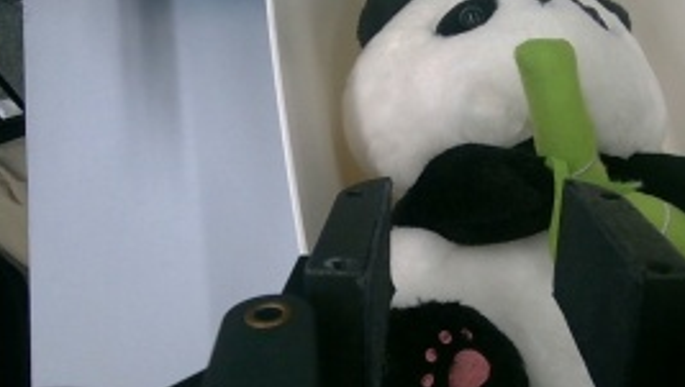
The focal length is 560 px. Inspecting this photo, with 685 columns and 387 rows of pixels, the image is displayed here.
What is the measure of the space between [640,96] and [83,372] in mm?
298

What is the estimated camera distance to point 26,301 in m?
0.448

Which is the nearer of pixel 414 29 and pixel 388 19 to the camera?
pixel 414 29

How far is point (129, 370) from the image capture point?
30.4 cm

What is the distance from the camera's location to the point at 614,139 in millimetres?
198

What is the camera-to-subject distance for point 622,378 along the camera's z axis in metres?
0.071

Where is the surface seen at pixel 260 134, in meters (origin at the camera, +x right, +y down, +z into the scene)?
(-0.046, -0.035, 0.335)

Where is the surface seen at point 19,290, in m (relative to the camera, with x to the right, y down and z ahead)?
(-0.234, 0.071, 0.446)

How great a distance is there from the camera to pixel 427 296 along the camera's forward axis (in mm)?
175

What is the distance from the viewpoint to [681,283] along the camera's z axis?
6.5 cm

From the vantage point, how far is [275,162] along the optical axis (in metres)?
0.328

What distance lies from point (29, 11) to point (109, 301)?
20.7cm

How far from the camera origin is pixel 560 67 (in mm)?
156

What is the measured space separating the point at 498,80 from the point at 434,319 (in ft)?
0.292

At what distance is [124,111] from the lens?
13.97 inches

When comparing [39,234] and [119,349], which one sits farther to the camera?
[39,234]

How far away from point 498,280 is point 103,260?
23.7cm

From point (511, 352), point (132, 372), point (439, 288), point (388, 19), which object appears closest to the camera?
point (511, 352)

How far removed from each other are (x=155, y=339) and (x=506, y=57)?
0.752 ft

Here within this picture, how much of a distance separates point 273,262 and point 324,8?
0.451 feet

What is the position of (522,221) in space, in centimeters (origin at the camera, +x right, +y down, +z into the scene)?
(5.6, 0.9, 16.8)

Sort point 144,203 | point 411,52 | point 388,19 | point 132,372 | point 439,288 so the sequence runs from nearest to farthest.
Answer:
point 439,288, point 411,52, point 388,19, point 132,372, point 144,203
